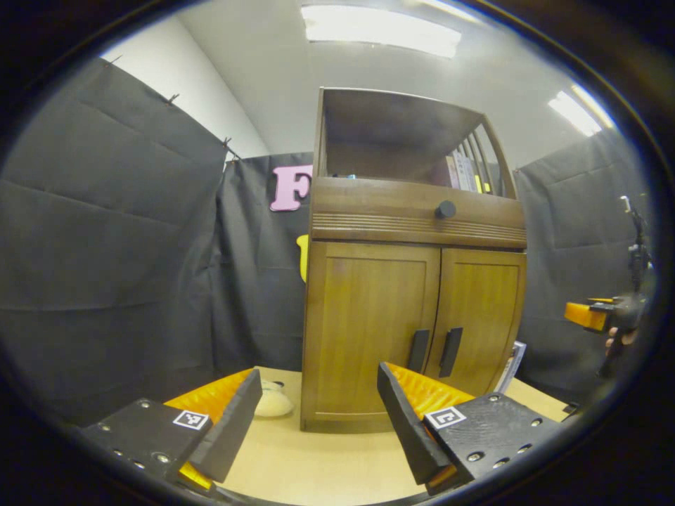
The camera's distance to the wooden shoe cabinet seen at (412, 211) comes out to 0.46 m.
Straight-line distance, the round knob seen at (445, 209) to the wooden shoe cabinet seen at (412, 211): 0.08 m.
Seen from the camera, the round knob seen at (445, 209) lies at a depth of 0.44 m.
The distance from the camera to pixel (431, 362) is 0.43 m.
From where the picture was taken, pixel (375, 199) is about 0.45 m away.
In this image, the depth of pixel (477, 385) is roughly 0.43 m.
